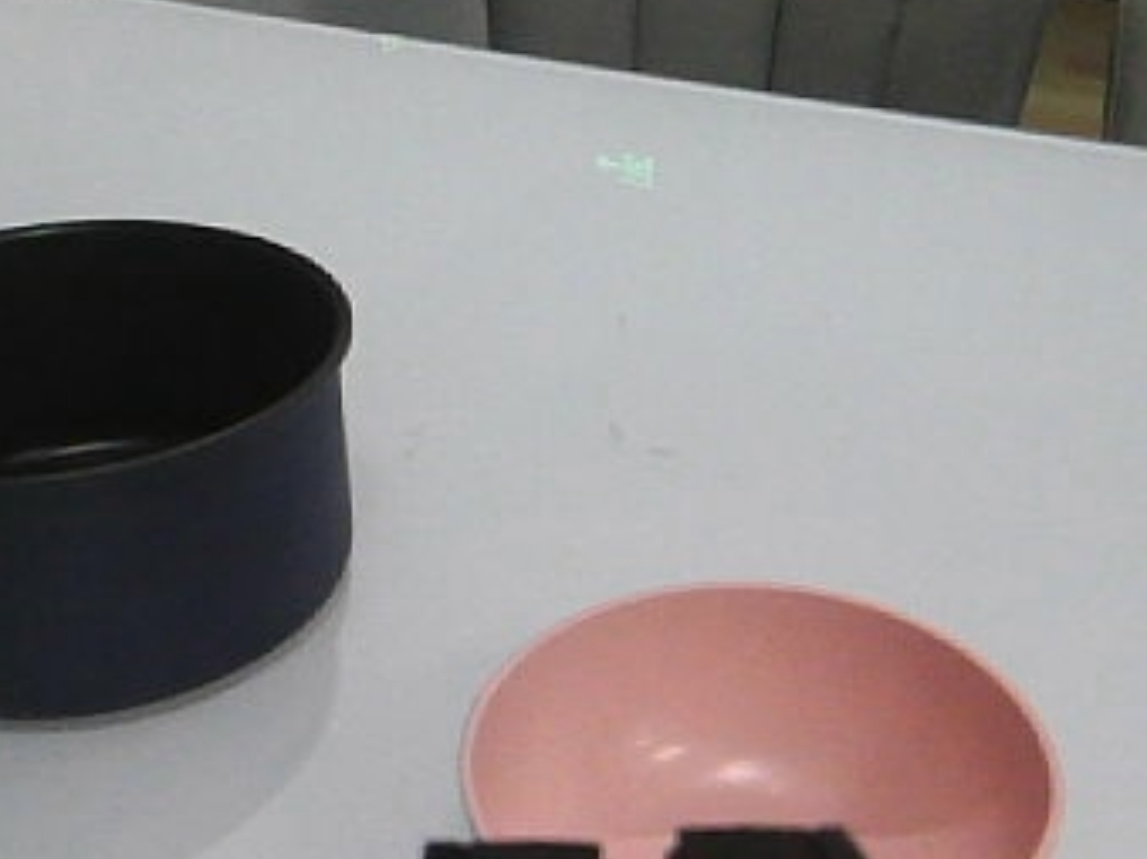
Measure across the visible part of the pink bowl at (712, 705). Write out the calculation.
Physical span ≈ 13.3 cm
Edges: (464, 744), (1058, 793)
Apparent span = √((1058 - 464)² + (793 - 744)²) = 596 px
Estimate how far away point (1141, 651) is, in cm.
50.4
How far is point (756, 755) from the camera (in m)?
0.437
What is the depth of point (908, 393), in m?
0.641
